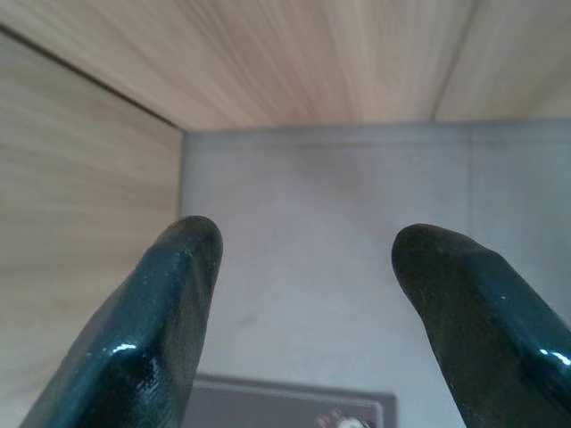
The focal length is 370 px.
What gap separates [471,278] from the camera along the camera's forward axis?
0.067 meters

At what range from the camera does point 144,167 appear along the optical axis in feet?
2.153

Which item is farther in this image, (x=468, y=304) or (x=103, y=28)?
(x=103, y=28)

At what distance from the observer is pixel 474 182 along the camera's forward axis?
631mm

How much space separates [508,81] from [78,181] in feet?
1.928

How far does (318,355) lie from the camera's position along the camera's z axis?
657 mm

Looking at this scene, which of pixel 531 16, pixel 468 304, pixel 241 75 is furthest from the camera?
pixel 241 75

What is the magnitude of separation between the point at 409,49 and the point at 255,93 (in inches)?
9.17

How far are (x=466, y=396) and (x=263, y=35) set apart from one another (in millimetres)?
389

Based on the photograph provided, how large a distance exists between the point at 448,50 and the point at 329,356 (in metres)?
0.520

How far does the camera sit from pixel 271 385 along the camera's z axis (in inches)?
26.52

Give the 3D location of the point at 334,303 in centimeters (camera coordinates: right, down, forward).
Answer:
(8.6, 16.8, 66.1)

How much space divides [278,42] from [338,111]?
22.5cm

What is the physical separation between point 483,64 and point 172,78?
1.302 ft

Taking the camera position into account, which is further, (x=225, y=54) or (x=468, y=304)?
(x=225, y=54)

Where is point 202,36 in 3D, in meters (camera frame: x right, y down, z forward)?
(-0.093, -0.191, 0.390)

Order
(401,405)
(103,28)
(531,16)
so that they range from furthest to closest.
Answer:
(401,405)
(103,28)
(531,16)

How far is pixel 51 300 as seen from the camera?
1.515 feet

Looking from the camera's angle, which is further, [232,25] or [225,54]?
[225,54]

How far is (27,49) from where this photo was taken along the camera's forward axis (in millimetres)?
427

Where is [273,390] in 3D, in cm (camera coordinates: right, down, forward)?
(-2.6, 33.5, 67.1)

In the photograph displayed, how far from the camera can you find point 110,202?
56.6 cm

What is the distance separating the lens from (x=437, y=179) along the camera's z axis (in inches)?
25.43
